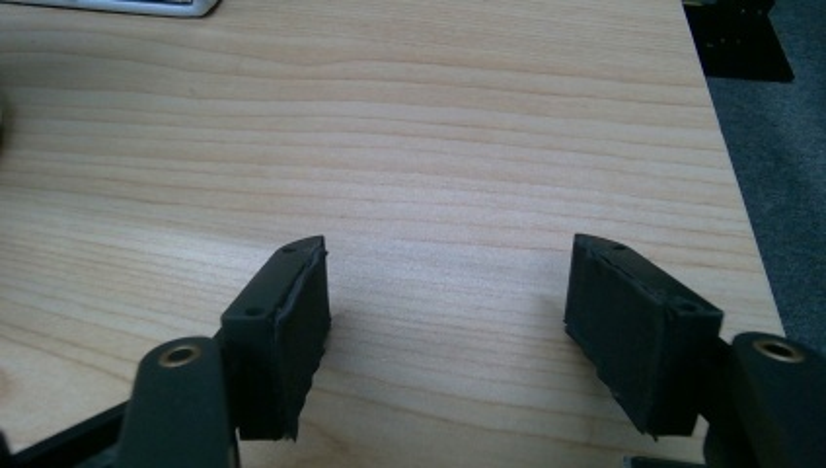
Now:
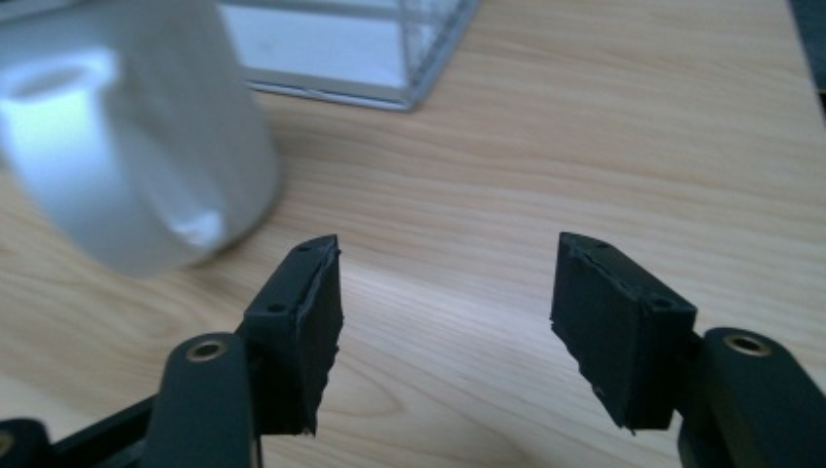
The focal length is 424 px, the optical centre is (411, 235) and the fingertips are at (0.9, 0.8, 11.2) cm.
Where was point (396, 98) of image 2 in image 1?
[185, 1]
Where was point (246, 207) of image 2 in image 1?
out of view
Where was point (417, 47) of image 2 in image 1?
out of view
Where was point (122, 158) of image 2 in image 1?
out of view
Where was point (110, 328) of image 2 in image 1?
out of view
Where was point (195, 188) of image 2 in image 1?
out of view
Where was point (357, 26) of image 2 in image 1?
out of view
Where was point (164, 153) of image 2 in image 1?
out of view
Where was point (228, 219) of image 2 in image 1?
out of view
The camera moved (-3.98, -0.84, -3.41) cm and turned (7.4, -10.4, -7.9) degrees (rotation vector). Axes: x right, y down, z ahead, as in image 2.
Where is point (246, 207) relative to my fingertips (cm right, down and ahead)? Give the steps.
Match in image 1: out of view, so can't triangulate
Depth ≈ 17.0 cm
Right of the camera = (x - centre x) · depth / focal length = (246 - 411) · 17.0 / 424 = -6.6 cm
Down from the camera = (y - centre y) · depth / focal length = (207 - 235) · 17.0 / 424 = -1.1 cm
Offset = (right, down, depth) - fingertips = (-6.6, -1.1, 17.0) - (0.9, 0.8, 11.2) = (-7.5, -1.9, 5.8) cm
Between the fingers? no
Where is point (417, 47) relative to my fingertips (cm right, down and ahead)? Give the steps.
Match in image 1: out of view, so can't triangulate
Depth ≈ 24.2 cm
Right of the camera = (x - centre x) · depth / focal length = (417 - 411) · 24.2 / 424 = 0.3 cm
Down from the camera = (y - centre y) · depth / focal length = (47 - 235) · 24.2 / 424 = -10.7 cm
Offset = (right, down, depth) - fingertips = (0.3, -10.7, 24.2) - (0.9, 0.8, 11.2) = (-0.6, -11.5, 13.0) cm
Between the fingers? no
